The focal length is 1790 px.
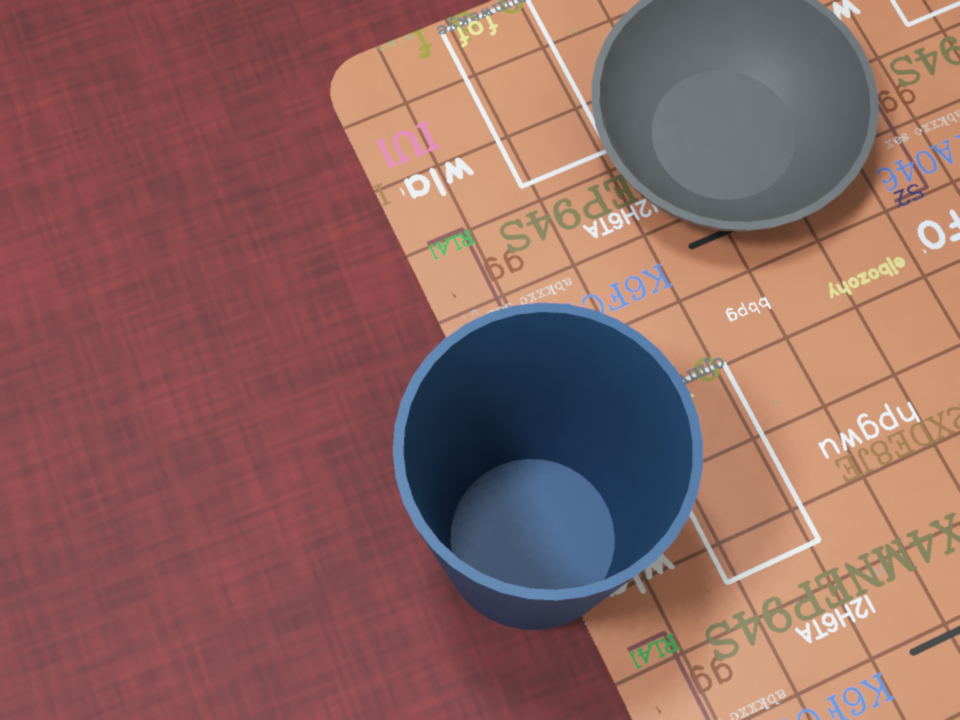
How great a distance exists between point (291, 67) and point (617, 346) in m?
0.214

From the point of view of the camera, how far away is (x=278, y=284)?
65.1cm

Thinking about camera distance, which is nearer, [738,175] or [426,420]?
[426,420]

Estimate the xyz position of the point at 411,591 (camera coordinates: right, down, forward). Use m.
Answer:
(-0.023, 0.079, 0.614)

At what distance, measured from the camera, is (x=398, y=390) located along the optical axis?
0.638 m

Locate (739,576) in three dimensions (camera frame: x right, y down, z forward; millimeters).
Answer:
(89, 75, 616)

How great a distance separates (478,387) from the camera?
1.839ft

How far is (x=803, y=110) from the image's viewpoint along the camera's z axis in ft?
2.194

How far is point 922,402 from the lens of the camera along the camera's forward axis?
638 millimetres

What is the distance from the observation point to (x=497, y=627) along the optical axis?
2.000 feet

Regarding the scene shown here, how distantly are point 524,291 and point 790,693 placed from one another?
0.558 feet

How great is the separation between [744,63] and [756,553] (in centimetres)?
18.8

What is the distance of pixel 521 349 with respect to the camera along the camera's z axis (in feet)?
1.798

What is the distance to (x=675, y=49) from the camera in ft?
2.204

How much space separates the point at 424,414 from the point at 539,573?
101mm

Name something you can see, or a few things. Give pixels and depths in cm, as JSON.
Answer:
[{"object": "cup", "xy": [546, 459], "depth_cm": 62.4}]

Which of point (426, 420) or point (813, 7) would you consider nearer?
point (426, 420)

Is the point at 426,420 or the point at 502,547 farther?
the point at 502,547
